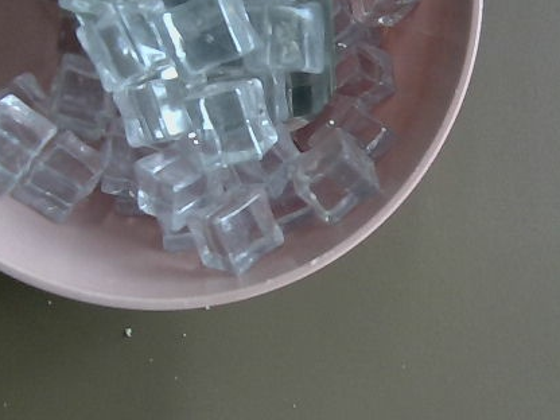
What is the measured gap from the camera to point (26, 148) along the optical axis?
0.745 ft

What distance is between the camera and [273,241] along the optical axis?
0.725ft

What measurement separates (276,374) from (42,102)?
0.517 feet

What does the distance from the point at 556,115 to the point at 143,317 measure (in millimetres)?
220

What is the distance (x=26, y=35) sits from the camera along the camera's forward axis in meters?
0.267

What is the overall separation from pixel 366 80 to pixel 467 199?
0.086 m

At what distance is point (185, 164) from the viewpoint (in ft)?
0.702

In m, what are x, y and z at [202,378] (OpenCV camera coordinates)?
(-0.036, 0.080, 0.299)

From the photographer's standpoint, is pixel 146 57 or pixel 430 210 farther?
pixel 430 210

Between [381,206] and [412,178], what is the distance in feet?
0.044

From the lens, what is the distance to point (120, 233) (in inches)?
9.87

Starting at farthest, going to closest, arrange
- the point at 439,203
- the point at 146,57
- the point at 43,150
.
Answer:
the point at 439,203
the point at 43,150
the point at 146,57

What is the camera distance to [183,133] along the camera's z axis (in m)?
0.210

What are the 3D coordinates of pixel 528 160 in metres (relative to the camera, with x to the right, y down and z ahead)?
(0.120, -0.024, 0.292)

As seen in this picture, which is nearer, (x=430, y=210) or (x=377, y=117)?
(x=377, y=117)

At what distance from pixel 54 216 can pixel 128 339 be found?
86 millimetres

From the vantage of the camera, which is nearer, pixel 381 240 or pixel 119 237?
pixel 119 237

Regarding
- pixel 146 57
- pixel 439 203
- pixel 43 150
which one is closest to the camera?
pixel 146 57

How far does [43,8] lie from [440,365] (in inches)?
9.44

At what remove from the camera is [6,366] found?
300 mm

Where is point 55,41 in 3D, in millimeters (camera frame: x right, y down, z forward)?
(-94, -71, 272)

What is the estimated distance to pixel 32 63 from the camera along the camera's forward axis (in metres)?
0.268

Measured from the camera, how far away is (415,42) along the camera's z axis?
0.237m
